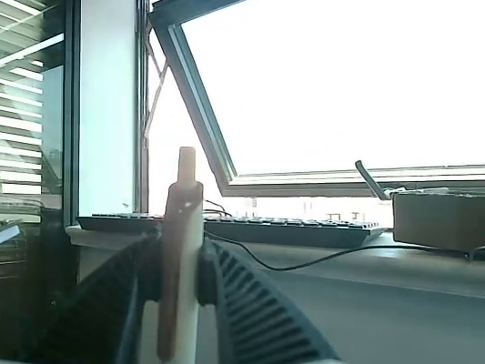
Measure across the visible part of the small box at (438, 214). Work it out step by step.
Actual span ~ 4.7 cm
Edges: (438, 247), (439, 194)
Apparent span = sqrt((439 - 438)**2 + (247 - 194)**2) = 53 px
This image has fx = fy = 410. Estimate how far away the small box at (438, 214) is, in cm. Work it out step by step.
Depth = focal length * actual span / apparent span = 410 * 4.7 / 53 = 36.4 cm
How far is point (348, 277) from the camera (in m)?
0.407
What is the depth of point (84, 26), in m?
0.738
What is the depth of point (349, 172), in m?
0.739
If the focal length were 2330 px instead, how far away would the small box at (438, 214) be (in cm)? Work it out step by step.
Depth = focal length * actual span / apparent span = 2330 * 4.7 / 53 = 206.6 cm
